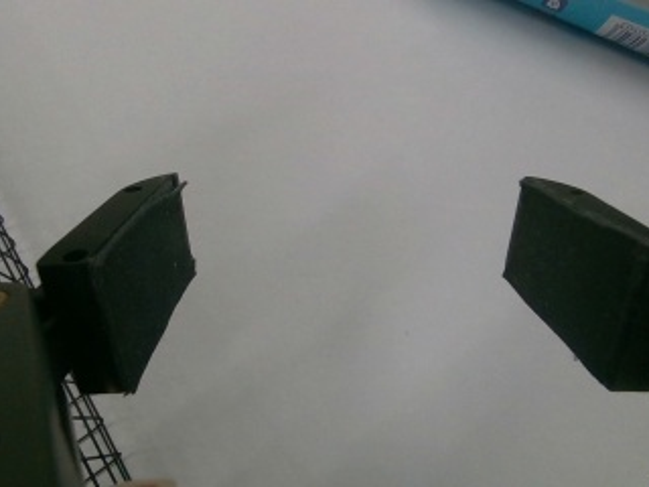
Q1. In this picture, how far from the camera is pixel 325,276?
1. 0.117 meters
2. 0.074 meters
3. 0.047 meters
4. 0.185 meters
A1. 4

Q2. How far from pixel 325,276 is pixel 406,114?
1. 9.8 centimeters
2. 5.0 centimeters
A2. 1

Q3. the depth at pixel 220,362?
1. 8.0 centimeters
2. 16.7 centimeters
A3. 2

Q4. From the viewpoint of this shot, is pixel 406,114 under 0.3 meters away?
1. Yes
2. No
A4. 1

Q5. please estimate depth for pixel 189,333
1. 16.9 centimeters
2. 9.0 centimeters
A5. 1

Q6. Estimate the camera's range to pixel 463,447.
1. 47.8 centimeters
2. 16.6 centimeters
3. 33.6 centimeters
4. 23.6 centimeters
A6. 2

